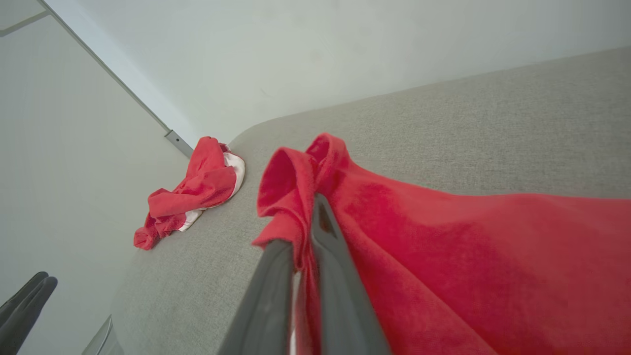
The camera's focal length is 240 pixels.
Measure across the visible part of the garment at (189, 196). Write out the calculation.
Real span ≈ 23.0 cm
Endpoints: (143, 248), (230, 152)
Span in the image = √((230 - 143)² + (248 - 152)²) = 130 px
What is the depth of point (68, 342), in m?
0.784
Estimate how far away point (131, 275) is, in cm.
41.3
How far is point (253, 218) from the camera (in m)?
0.298
